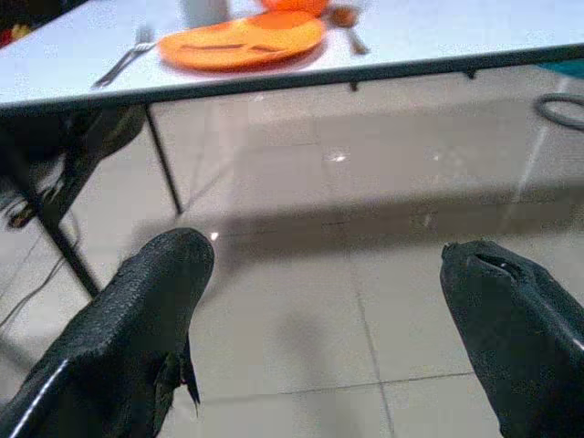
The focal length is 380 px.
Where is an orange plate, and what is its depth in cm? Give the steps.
Pixel: (252, 41)
Edges: (165, 60), (323, 26)
Apparent span = √((323 - 165)² + (60 - 26)²) = 162 px
True span ≈ 22.1 cm
Distance from the camera = focal length · true span / apparent span = 380 · 22.1 / 162 = 51.8 cm
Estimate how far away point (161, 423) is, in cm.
7.0
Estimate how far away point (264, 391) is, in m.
0.823
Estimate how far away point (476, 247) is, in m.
0.087
